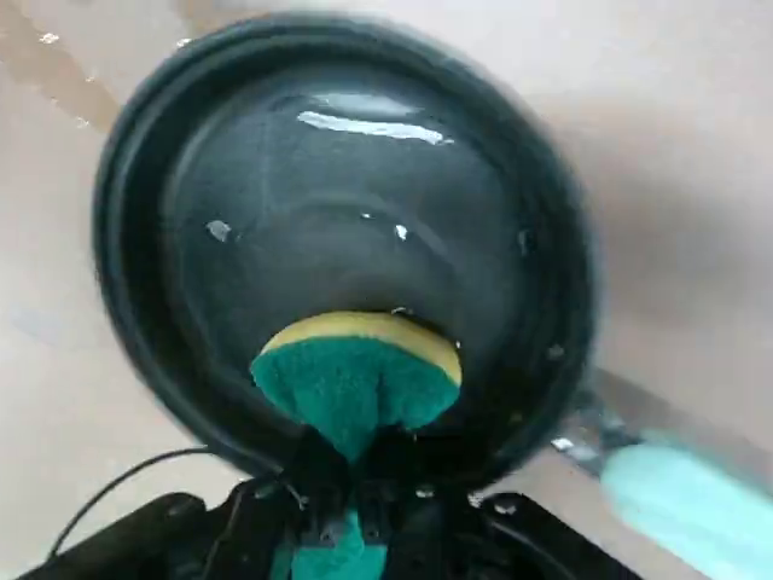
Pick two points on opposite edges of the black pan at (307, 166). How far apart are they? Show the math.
Physical span ~ 15.9 cm
Edge pixels: (94, 236), (590, 257)
Apparent span = sqrt((590 - 94)**2 + (257 - 236)**2) = 496 px
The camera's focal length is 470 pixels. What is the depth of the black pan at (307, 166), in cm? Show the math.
Depth = focal length * physical span / apparent span = 470 * 15.9 / 496 = 15.1 cm
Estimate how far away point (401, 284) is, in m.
0.162
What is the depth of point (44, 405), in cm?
24.2
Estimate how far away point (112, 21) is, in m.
0.157
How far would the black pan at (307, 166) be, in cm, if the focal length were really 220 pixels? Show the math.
Depth = focal length * physical span / apparent span = 220 * 15.9 / 496 = 7.1 cm
